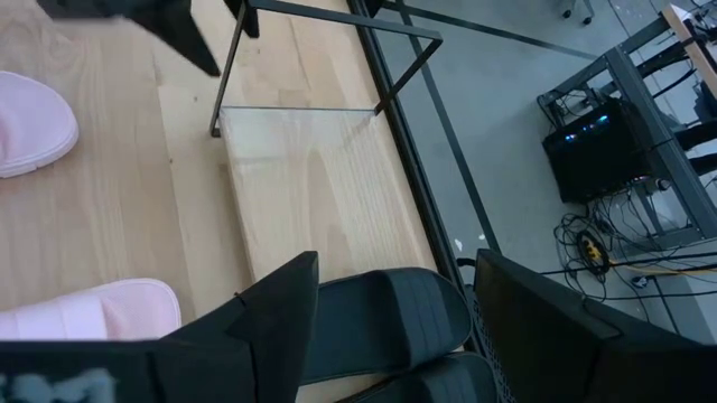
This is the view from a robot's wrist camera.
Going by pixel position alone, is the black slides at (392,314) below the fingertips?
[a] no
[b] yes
[b] yes

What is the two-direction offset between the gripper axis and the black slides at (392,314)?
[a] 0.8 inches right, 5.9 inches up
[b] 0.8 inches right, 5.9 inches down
[b] 0.8 inches right, 5.9 inches down

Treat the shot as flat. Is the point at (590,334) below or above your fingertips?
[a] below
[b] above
[a] below

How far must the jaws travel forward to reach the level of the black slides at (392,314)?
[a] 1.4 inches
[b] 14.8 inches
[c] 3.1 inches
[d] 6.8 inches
[d] 6.8 inches

